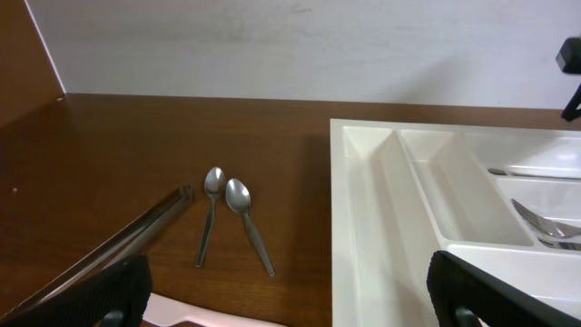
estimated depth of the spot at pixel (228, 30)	56.6 centimetres
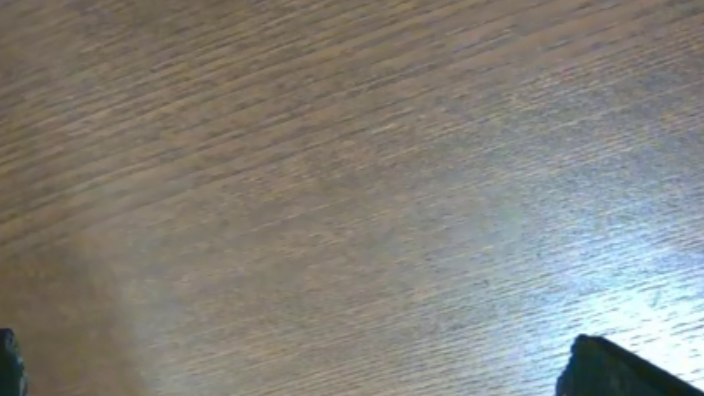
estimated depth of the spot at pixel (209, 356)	22.9 centimetres
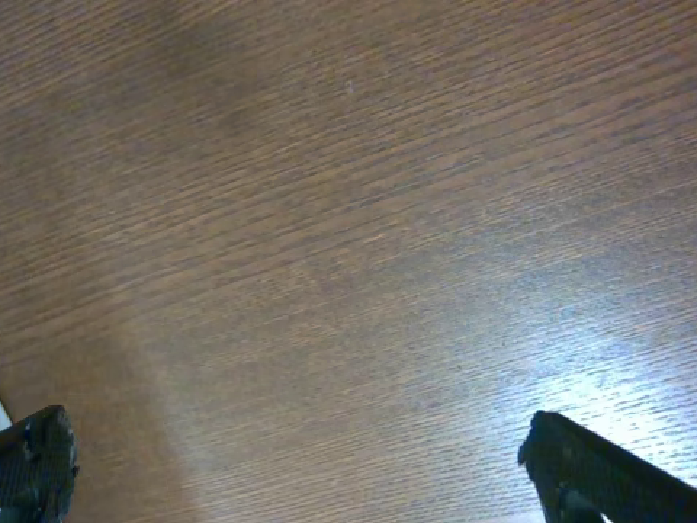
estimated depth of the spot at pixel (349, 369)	21.8 centimetres
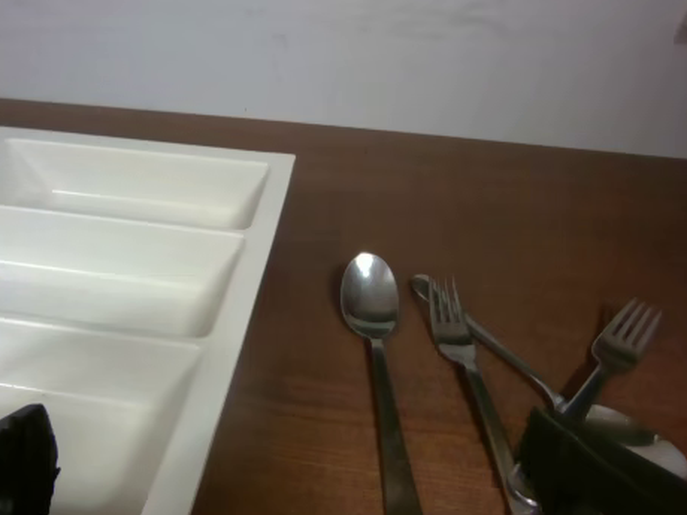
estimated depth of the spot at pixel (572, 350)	34.6 centimetres
